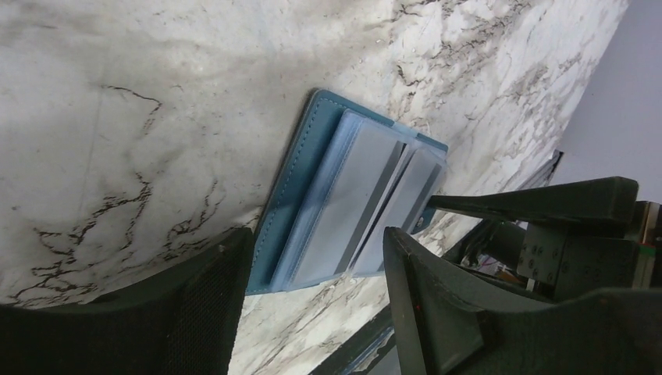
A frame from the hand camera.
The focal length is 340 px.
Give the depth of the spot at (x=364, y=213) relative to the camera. 19.5 cm
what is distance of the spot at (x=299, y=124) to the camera 14.2 cm
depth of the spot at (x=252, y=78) 11.6 cm
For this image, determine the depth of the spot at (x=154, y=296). 7.3 cm
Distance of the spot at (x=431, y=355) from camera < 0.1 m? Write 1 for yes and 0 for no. 1
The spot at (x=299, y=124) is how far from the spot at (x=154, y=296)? 8.9 cm
